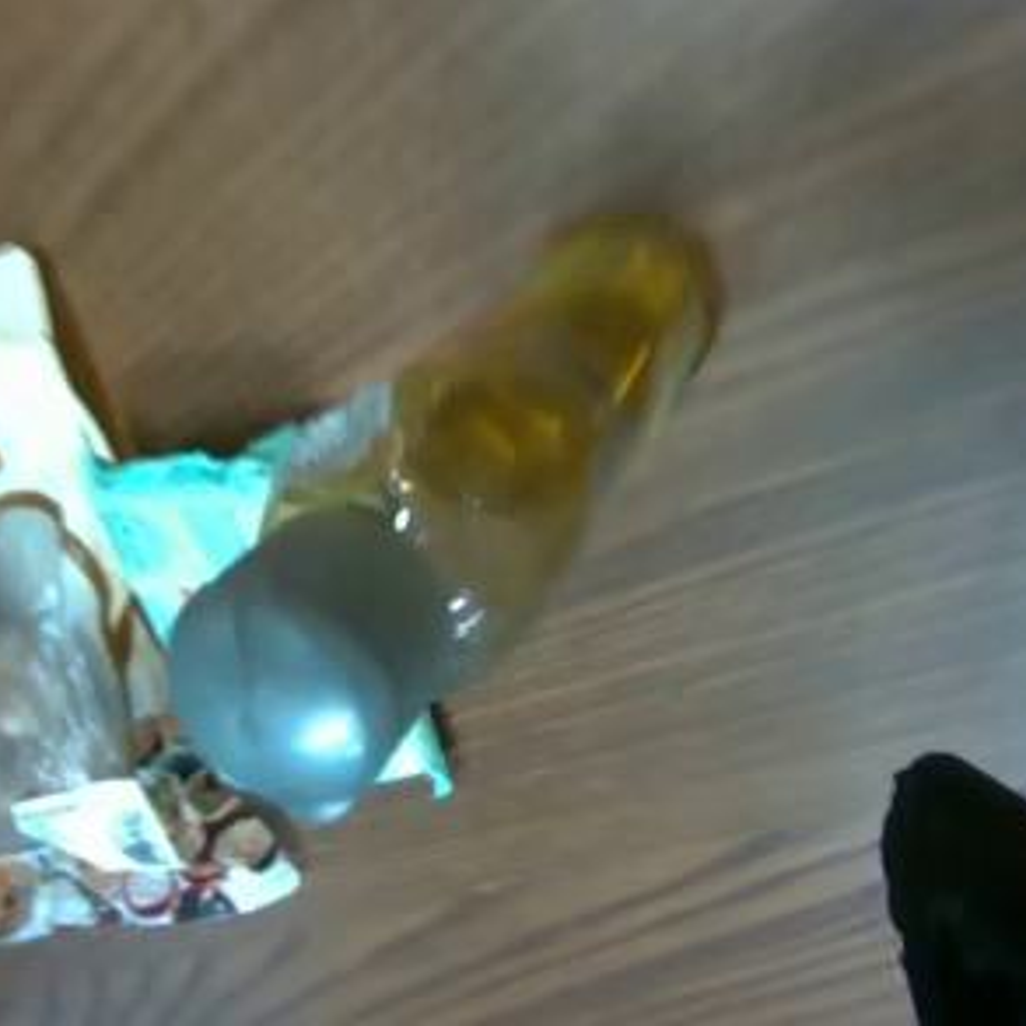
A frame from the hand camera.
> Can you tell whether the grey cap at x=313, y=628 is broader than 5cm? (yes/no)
No
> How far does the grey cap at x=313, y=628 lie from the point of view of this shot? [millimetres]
127mm
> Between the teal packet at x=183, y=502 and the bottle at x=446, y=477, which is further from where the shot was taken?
The teal packet
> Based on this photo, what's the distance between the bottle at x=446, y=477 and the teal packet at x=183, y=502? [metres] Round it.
0.17m
